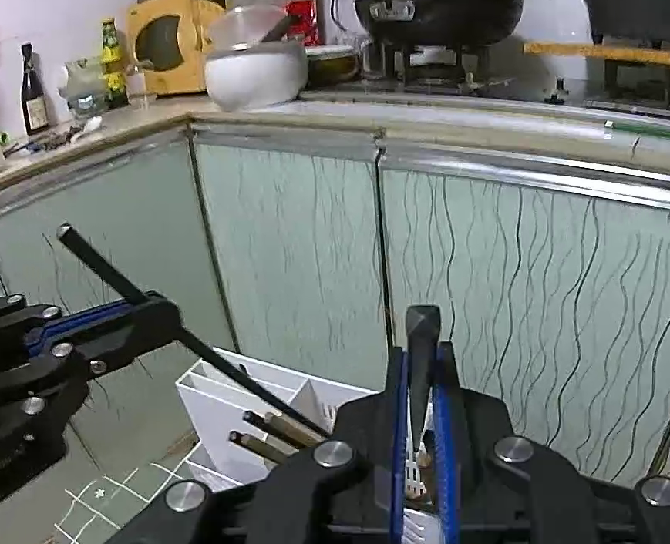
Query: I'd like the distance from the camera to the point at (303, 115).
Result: The depth is 0.675 meters.
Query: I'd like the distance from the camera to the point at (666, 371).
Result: The depth is 0.459 meters.
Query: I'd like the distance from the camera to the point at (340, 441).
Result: The depth is 0.092 meters.
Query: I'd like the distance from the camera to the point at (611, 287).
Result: The depth is 0.473 meters.
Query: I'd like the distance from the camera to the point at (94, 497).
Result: The depth is 0.479 meters.
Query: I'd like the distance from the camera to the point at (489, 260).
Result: The depth is 0.570 meters.
